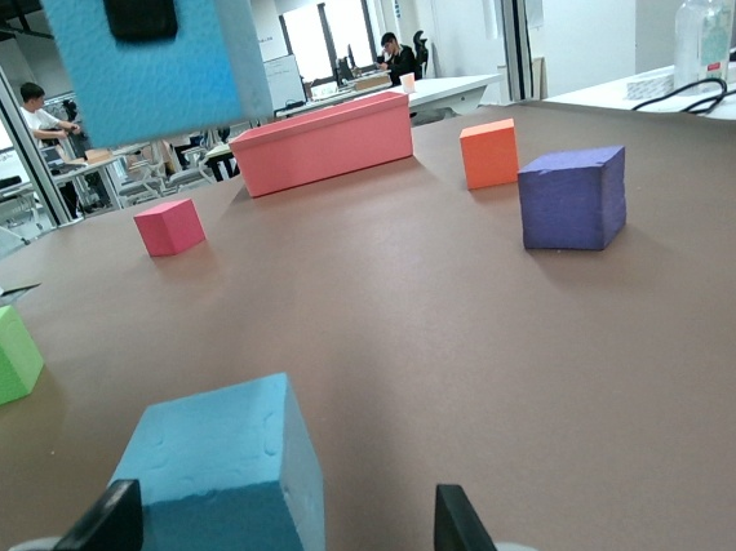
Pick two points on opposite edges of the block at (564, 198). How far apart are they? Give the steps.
True size ≈ 8.0 cm
Edges: (521, 200), (625, 197)
Size in the image = sqrt((625 - 521)^2 + (200 - 197)^2) = 104 px
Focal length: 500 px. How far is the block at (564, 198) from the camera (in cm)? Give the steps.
Depth = focal length * true size / size in the image = 500 * 8.0 / 104 = 38.5 cm
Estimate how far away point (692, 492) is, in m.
0.174
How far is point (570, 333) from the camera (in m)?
0.280
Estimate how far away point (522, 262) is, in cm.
37.9
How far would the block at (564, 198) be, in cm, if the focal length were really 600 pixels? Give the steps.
Depth = focal length * true size / size in the image = 600 * 8.0 / 104 = 46.2 cm
